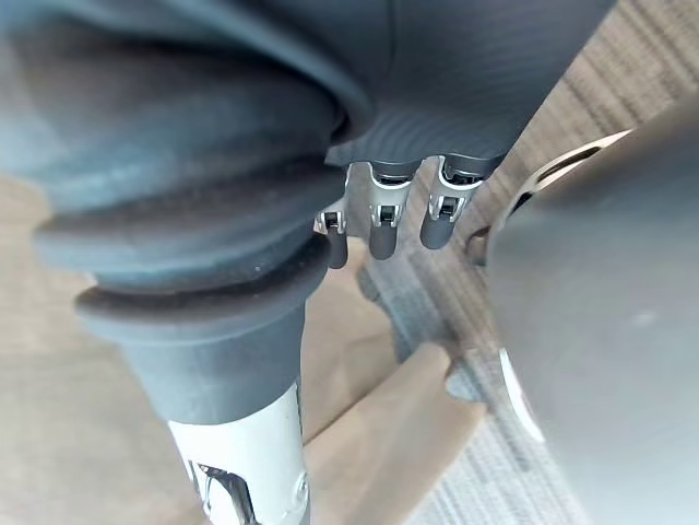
The range from the camera to the spot at (x=578, y=251) is 5.1 in.
distance from the spot at (x=578, y=251) to the spot at (x=499, y=177) is roughly 19.8 in
The additional distance from the camera to the spot at (x=447, y=147), beyond the spot at (x=530, y=68), is 0.8 in.
The spot at (x=452, y=321) appears at a camera distance of 24.1 in.
